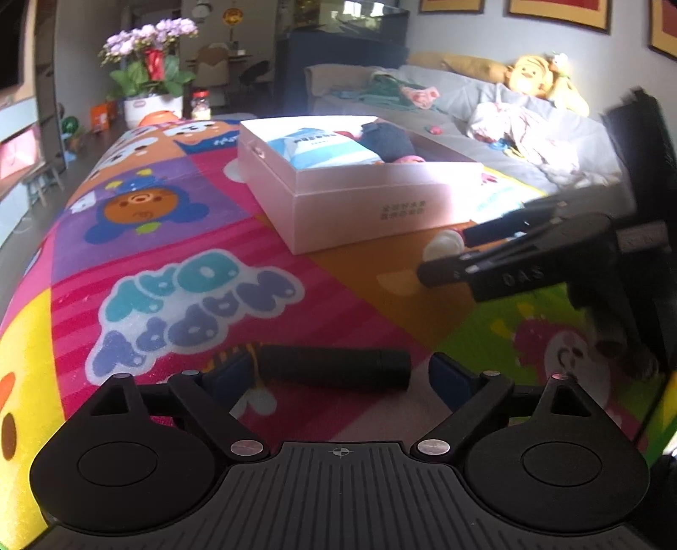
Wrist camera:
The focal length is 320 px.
quick q: point <235, 89> farther from cam than point <335, 92>?
Answer:
yes
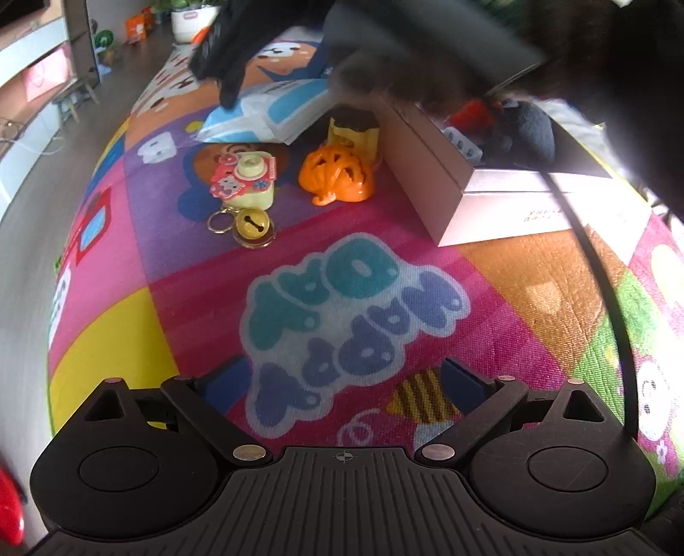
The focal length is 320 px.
quick q: point <167, 122> farther from cam than point <470, 454>?
Answer:
yes
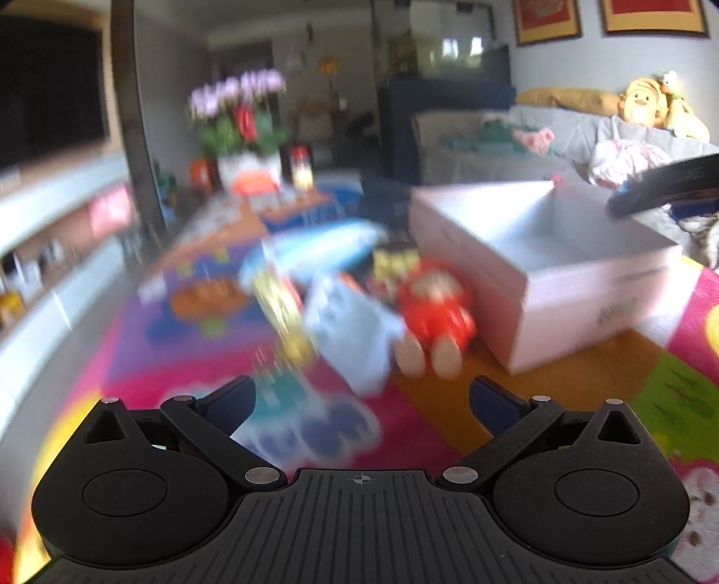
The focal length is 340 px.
quick q: point <83, 191> farther from cam than point <229, 52>?
Answer:
no
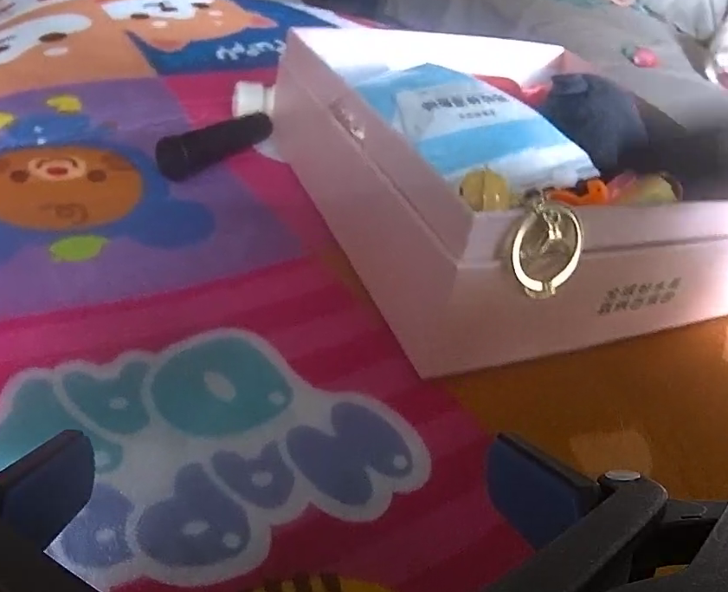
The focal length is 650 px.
quick q: point <712, 556> farther from cam than point <215, 271>?
Answer:
no
